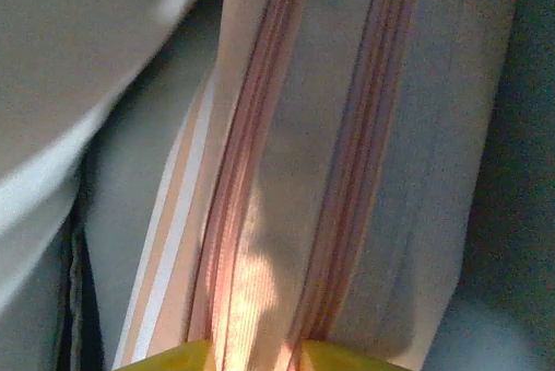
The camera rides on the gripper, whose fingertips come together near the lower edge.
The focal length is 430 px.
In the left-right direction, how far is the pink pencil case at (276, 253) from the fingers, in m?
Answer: 0.004 metres to the right
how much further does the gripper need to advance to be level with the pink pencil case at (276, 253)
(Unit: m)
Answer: 0.005 metres
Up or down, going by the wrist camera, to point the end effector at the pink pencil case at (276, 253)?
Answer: Up
